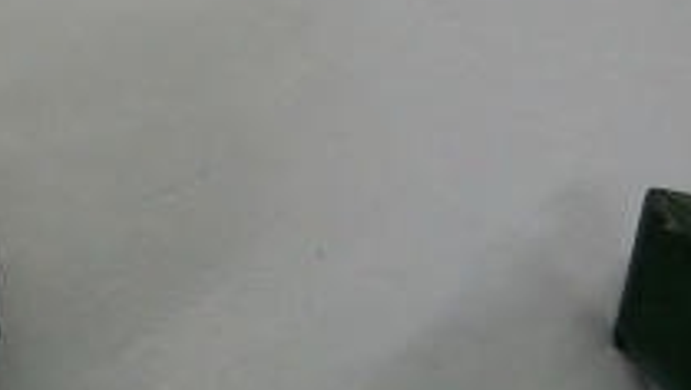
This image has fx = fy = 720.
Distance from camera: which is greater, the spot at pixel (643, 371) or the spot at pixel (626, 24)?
the spot at pixel (626, 24)
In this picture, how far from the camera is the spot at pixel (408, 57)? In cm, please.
12.3cm
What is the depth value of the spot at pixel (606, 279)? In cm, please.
10.9cm
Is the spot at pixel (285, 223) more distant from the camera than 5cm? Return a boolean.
true
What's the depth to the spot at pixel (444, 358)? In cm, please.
10.0cm
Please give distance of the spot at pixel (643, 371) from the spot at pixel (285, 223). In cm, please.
5.4cm
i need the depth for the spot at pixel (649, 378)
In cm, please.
10.2cm
